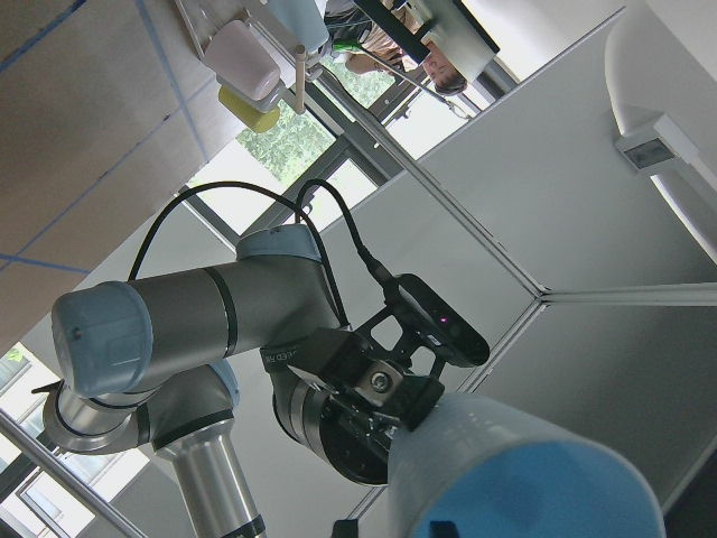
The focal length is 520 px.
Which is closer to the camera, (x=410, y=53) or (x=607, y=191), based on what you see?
(x=410, y=53)

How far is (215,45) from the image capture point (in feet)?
2.235

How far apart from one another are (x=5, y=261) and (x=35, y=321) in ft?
1.352

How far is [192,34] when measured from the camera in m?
0.776

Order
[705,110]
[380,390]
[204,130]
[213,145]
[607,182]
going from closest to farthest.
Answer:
[380,390], [204,130], [213,145], [705,110], [607,182]

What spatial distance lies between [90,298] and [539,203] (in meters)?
2.381

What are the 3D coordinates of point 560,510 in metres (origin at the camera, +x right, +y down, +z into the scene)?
(0.080, 0.094, 0.206)

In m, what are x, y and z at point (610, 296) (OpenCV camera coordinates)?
(0.560, 0.054, 1.163)

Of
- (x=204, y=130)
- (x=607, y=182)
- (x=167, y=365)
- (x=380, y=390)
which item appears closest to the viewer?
(x=380, y=390)

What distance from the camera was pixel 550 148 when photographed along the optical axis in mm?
2466

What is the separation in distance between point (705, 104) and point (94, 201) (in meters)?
2.354

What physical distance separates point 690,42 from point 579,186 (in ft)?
2.432

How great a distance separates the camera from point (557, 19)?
239.3 centimetres

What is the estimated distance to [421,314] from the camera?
1.242 feet

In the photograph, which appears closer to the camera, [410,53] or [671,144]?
[410,53]

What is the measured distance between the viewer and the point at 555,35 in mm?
2473

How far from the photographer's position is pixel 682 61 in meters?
2.095

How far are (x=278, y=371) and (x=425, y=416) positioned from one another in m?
0.220

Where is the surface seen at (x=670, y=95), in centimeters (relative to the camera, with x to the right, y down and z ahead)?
(135.5, -76.7, 225.8)

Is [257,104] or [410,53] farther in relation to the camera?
[410,53]

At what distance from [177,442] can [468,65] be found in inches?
39.41

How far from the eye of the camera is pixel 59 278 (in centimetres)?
113.5

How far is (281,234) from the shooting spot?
0.478 metres
